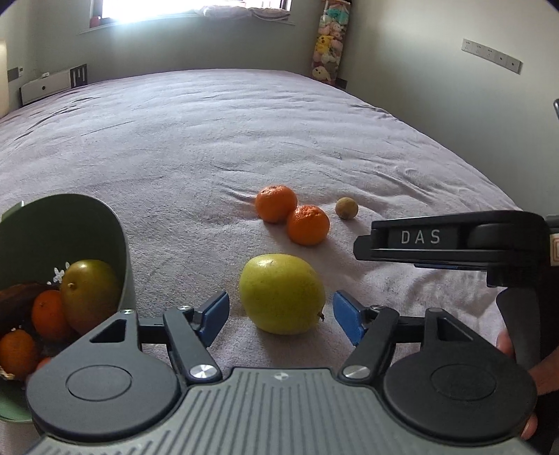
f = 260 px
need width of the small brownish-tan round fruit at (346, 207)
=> Close to 2.8 centimetres.
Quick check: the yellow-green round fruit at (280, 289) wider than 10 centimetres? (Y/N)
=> N
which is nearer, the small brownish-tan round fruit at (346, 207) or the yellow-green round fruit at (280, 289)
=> That's the yellow-green round fruit.
